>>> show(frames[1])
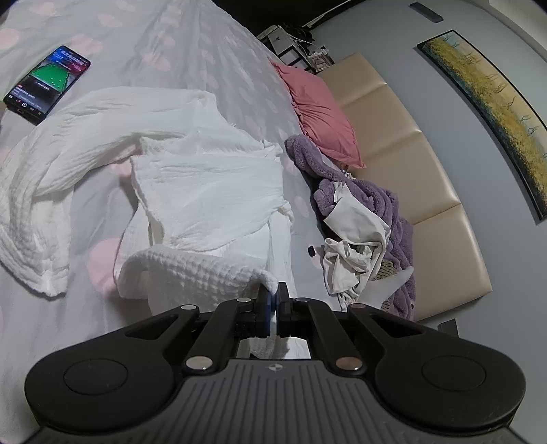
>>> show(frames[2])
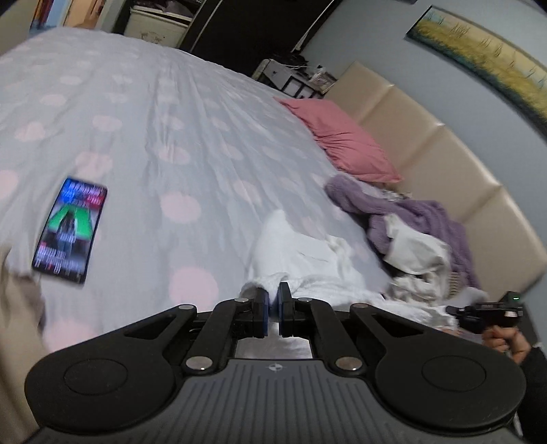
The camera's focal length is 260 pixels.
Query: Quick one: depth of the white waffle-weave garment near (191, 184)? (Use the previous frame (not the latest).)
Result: approximately 352 mm
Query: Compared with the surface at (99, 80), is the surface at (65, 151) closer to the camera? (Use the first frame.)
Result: yep
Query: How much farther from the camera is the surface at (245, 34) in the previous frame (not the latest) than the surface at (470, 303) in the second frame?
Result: 466 mm
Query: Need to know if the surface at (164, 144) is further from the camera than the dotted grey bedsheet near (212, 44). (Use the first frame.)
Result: nope
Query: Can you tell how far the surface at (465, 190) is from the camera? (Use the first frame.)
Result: approximately 1022 mm
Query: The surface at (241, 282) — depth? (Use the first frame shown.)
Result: approximately 135 mm
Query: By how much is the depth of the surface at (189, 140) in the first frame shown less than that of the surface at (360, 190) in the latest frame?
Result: 406 mm
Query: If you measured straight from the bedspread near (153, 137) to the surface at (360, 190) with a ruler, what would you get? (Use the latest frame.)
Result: approximately 636 mm
